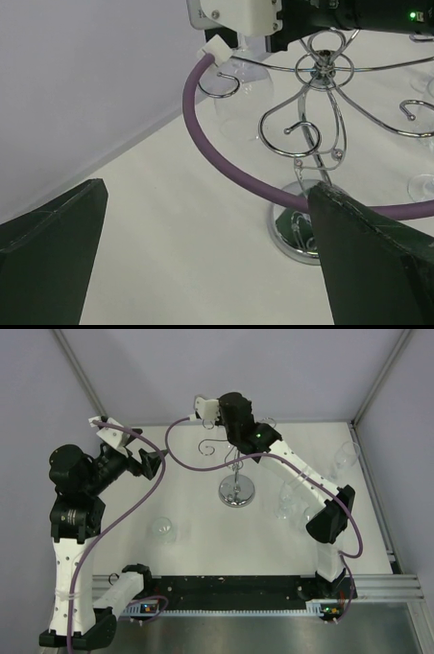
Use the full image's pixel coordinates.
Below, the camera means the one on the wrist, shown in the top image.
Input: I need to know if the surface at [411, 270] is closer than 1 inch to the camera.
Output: No
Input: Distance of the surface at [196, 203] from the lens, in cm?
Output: ~67.8 centimeters
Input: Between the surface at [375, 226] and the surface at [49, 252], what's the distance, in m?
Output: ~0.085 meters
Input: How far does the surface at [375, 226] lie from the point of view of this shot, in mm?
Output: ~98 millimeters
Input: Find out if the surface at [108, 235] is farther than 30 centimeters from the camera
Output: Yes
